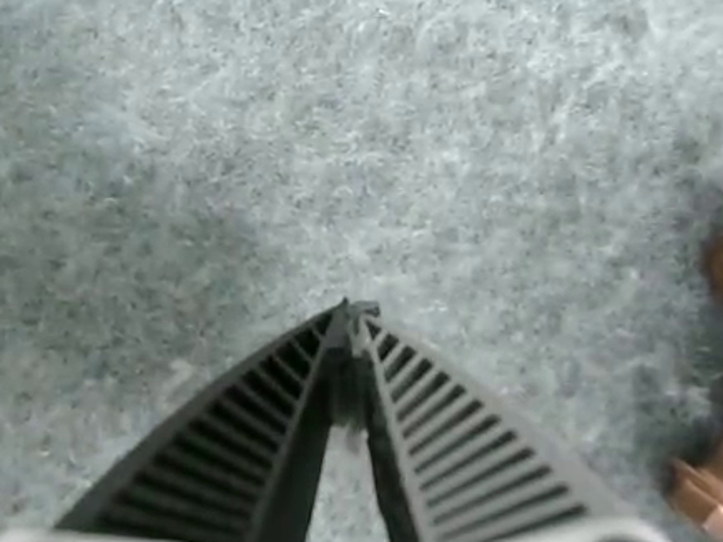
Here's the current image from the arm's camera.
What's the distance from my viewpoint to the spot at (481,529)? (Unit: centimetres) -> The spot at (481,529) sits about 8.3 centimetres away.
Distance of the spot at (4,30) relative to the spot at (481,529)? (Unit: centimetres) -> I get 16.6 centimetres.
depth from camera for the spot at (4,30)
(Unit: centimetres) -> It's about 18.2 centimetres away.
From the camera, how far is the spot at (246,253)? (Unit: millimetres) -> Its depth is about 172 millimetres.
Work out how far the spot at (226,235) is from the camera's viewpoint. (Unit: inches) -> That's 6.8 inches.
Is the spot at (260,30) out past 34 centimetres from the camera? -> No.
